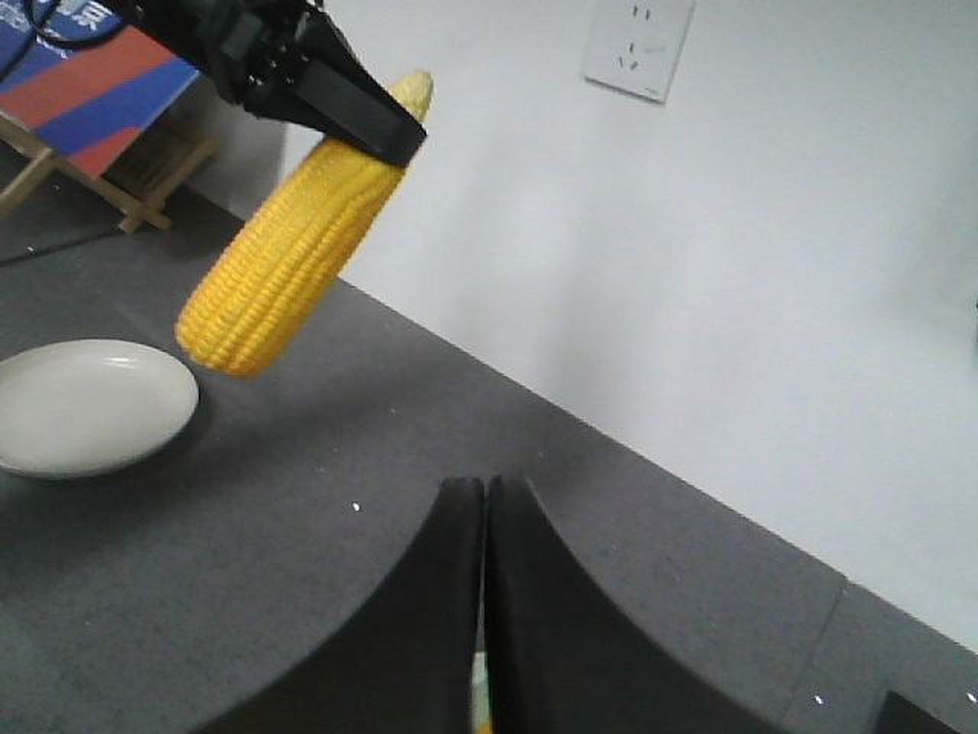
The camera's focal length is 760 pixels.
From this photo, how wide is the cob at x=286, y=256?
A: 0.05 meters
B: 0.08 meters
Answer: A
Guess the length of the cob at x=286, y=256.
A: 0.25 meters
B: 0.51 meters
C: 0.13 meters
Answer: C
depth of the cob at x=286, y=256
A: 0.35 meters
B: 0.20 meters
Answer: A
